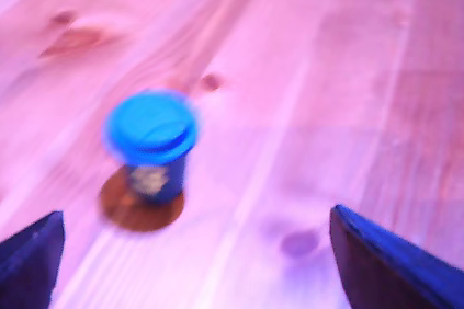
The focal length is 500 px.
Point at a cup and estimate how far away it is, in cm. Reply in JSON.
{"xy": [153, 126], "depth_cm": 18.6}
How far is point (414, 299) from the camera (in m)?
0.092
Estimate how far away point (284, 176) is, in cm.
22.1
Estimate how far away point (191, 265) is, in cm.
19.1
